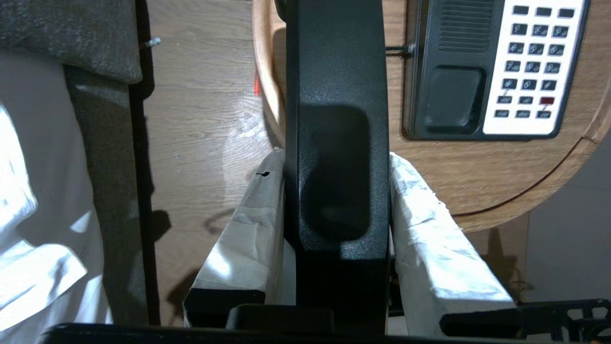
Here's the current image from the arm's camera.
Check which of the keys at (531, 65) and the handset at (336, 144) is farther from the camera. the keys
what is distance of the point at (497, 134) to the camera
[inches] That's 11.4 inches.
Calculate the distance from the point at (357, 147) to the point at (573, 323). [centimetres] I get 66.3 centimetres.
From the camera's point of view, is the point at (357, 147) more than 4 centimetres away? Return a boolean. true
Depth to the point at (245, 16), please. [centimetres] I'd say 79.3 centimetres.
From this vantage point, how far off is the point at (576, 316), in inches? Somewhere near 20.7 inches.
